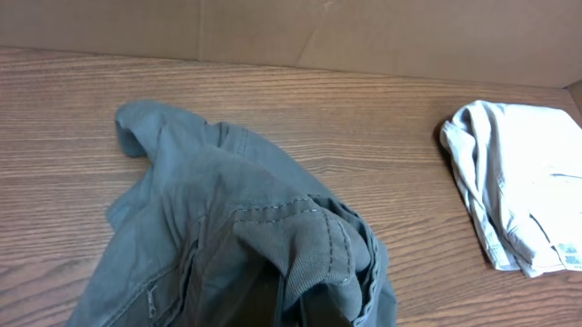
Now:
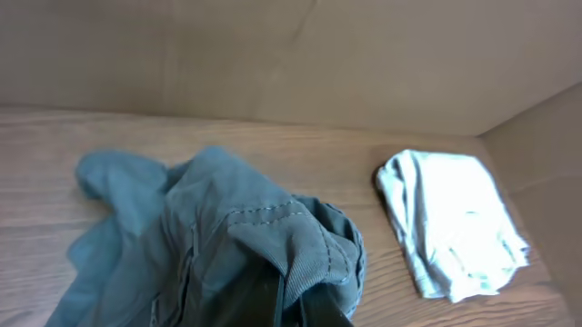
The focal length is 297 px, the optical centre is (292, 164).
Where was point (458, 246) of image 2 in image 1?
[541, 213]
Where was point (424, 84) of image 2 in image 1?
[511, 13]
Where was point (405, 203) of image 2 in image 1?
[475, 161]
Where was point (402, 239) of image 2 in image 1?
[470, 203]
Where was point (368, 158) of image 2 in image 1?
[431, 111]
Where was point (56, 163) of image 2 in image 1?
[94, 110]
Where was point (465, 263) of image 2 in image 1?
[548, 233]
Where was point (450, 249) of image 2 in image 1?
[531, 216]
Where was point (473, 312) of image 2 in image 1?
[553, 289]
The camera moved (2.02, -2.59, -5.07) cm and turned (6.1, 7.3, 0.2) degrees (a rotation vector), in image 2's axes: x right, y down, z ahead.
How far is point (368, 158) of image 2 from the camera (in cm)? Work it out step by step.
Match in image 1: (431, 111)
Lens distortion: small
With the camera's turn undone = (431, 111) rotated by (-6.1, -7.3, -0.2) degrees = (386, 145)
Disparity in x = 386 − 368 = 18 px
Pixels from centre = 386 − 292 = 94 px
Depth = (focal length × move right − pixels from centre × move ahead) / disparity = (297 × 2.02 − 94 × (-5.07)) / 18 = (599.94 − (-476.58)) / 18 = 1076.52 / 18 = 59.8 cm
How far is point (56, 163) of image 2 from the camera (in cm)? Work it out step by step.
Match in image 1: (94, 110)
Lens distortion: small
With the camera's turn undone = (94, 110) rotated by (-6.1, -7.3, -0.2) degrees = (37, 139)
Disparity in y = 139 − 163 = -24 px
Pixels from centre = 139 − 164 = -25 px
Depth = (focal length × move down − pixels from centre × move ahead) / disparity = (297 × (-2.59) − (-25) × (-5.07)) / (-24) = (-769.23 − 126.75) / (-24) = -895.98 / (-24) = 37.3 cm
